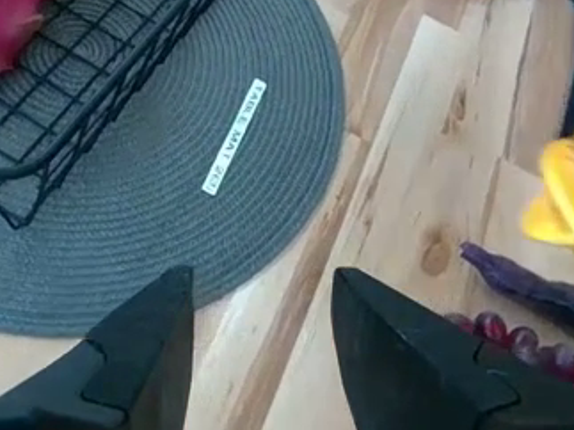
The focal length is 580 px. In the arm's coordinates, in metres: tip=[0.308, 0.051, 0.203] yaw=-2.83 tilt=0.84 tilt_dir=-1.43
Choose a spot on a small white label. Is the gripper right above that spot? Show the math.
Small white label: at (231, 137)
Going straight down, the gripper lands at: (164, 419)
Offset right in the image ≈ 0.036 m
Offset up in the image ≈ 0.172 m
Image right, in the arm's axes = (cos(yaw), sin(yaw)) = (cos(-2.83), sin(-2.83)) = (-0.952, -0.307)
Image up, in the arm's axes = (-sin(yaw), cos(yaw)) = (0.307, -0.952)
Move = offset right × image right + offset up × image up = 0.036 × (-0.952, -0.307) + 0.172 × (0.307, -0.952) = (0.019, -0.175) m
Target = tip + move = (0.308, 0.051) + (0.019, -0.175) = (0.327, -0.124) m
Distance to move = √(0.019² + (-0.175)²) = 0.176 m
Lined up (within 0.02 m)? 0.176 ≥ 0.02, so no
